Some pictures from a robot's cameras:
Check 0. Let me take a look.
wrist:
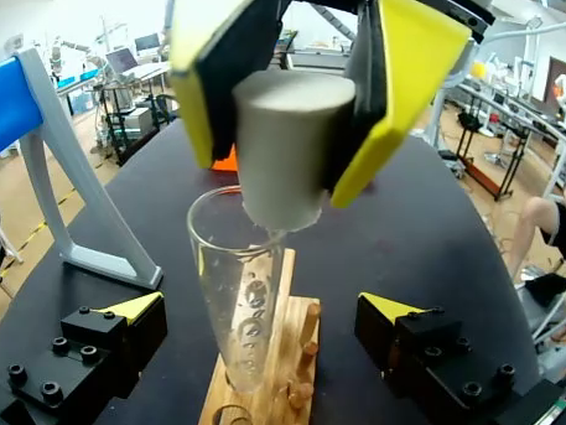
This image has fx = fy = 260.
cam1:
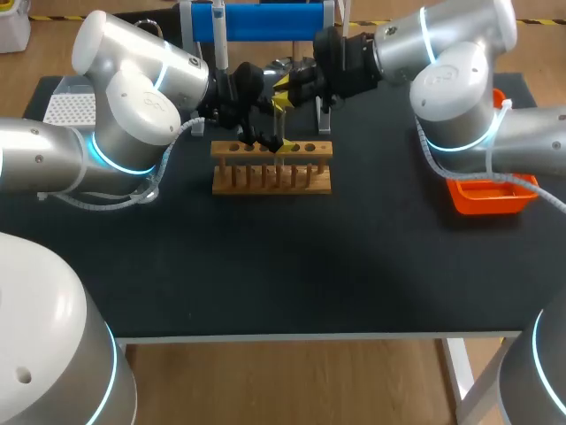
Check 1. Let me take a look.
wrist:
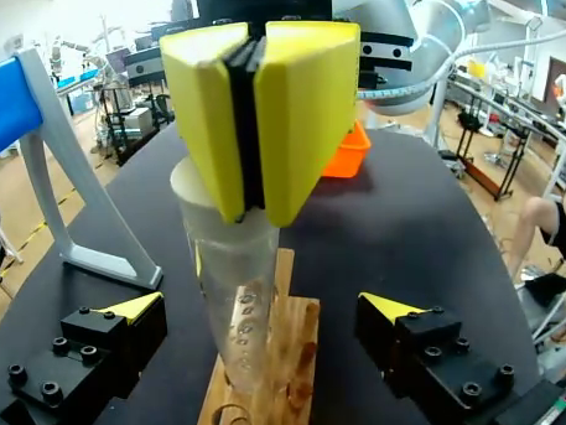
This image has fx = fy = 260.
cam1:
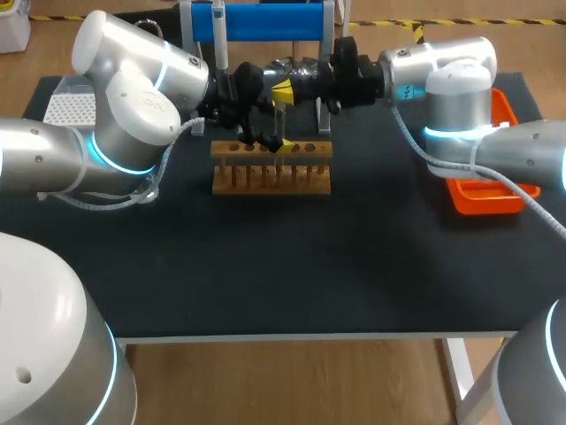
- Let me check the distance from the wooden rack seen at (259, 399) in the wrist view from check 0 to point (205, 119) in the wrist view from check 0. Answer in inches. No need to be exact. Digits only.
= 6
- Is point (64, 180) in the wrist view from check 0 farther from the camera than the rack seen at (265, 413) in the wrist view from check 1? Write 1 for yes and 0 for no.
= 1
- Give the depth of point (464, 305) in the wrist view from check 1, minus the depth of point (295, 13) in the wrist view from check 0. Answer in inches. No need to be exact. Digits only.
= -139
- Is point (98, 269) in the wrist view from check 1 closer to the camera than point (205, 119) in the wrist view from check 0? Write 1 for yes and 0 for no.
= 0
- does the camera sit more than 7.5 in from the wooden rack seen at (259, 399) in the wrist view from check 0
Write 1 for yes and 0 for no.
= 0
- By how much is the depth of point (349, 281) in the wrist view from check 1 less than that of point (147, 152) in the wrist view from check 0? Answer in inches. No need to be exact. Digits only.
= 9
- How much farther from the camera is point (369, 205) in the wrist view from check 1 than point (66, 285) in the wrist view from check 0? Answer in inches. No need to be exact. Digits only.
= 6
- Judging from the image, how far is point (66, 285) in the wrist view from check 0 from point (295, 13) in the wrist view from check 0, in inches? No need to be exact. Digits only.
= 203
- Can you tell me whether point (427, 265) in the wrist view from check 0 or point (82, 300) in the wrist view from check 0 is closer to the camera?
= point (82, 300) in the wrist view from check 0
